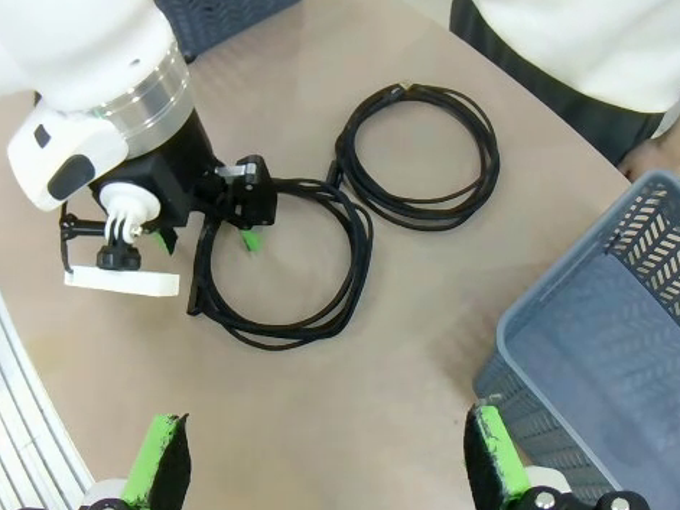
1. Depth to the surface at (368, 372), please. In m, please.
0.428 m.
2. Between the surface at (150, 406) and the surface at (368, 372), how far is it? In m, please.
0.190 m.
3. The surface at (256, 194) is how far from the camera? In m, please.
0.383 m.
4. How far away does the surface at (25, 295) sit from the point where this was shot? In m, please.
0.464 m.
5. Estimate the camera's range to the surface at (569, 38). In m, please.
0.508 m.
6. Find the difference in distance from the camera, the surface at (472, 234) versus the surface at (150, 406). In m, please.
0.064 m.
